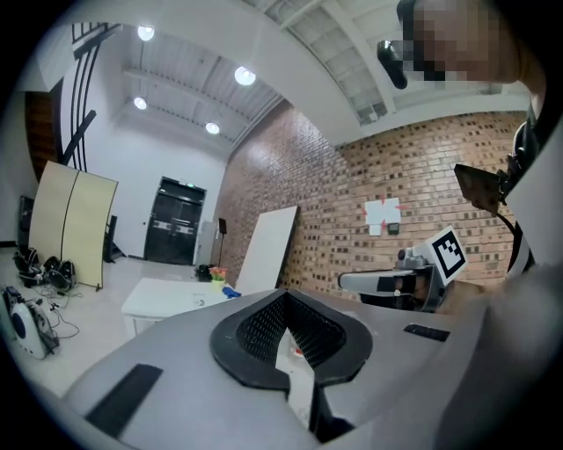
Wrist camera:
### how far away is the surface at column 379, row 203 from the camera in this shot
40.3 in

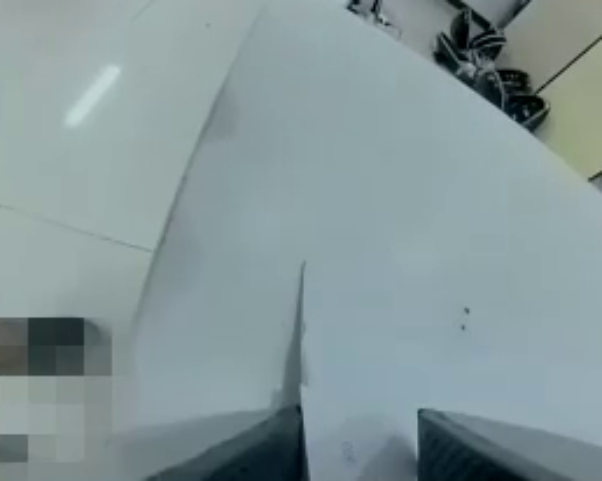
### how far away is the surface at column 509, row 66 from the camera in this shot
94.1 in

